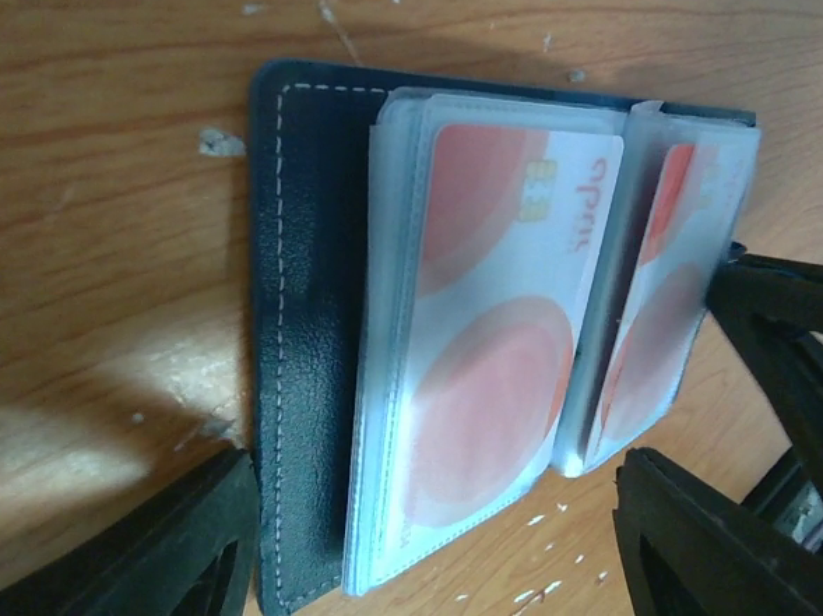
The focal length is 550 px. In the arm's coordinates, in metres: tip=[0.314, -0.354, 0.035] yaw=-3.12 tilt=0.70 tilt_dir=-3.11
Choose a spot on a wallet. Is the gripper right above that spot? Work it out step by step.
Wallet: pixel (312, 109)
Spot straight below the gripper: (414, 464)
Gap right in the image ≈ -0.008 m
Gap up in the image ≈ 0.061 m
Image right, in the arm's axes = (cos(yaw), sin(yaw)) = (cos(-3.12), sin(-3.12)) = (-1.000, -0.022)
Image up, in the arm's axes = (-sin(yaw), cos(yaw)) = (0.022, -1.000)
Move = gap right · image right + gap up · image up = -0.008 · (-1.000, -0.022) + 0.061 · (0.022, -1.000) = (0.009, -0.061) m
Target = tip + move = (0.314, -0.354) + (0.009, -0.061) = (0.323, -0.415) m
Length of the move = √(0.009² + (-0.061)²) = 0.062 m
Lined up (within 0.02 m)? 0.062 ≥ 0.02, so no
